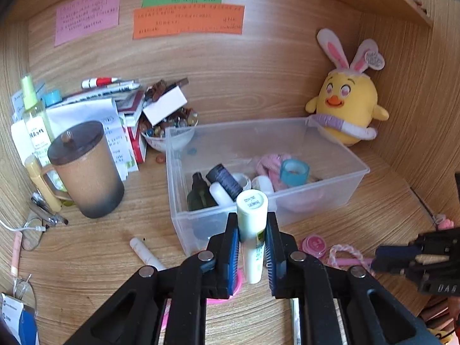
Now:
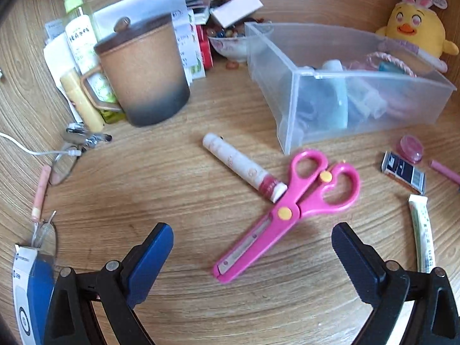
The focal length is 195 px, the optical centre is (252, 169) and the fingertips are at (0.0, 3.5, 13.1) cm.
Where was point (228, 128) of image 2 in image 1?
[149, 230]
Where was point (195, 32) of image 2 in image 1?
[127, 133]
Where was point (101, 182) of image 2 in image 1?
[64, 260]
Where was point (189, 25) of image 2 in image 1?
[121, 128]
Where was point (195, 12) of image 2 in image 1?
[126, 115]
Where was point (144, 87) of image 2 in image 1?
[87, 194]
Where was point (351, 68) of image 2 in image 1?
[256, 171]
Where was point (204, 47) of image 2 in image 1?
[136, 145]
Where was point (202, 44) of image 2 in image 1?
[134, 143]
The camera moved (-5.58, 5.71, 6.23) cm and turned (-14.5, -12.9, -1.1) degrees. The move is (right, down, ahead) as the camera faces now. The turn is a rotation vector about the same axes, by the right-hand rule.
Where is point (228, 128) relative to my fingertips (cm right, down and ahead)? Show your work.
In image 1: (149, 230)
Lens distortion: too large to triangulate
Depth ≈ 19.0 cm
Right of the camera = (x - centre x) * depth / focal length = (228 - 252) * 19.0 / 195 = -2.3 cm
Down from the camera = (y - centre y) * depth / focal length = (128 - 169) * 19.0 / 195 = -4.0 cm
Offset = (right, down, depth) - fingertips = (-2.3, -4.0, 19.0) - (0.0, 3.5, 13.1) = (-2.3, -7.5, 5.9) cm
Is that point where the fingertips would close? no
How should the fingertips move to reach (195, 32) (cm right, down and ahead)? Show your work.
In image 1: (127, 133)
Lens distortion: too large to triangulate
Depth ≈ 20.4 cm
Right of the camera ≈ -7.6 cm
Down from the camera ≈ -18.2 cm
Offset = (right, down, depth) - fingertips = (-7.6, -18.2, 20.4) - (0.0, 3.5, 13.1) = (-7.6, -21.7, 7.3) cm
Is that point where the fingertips would close? no
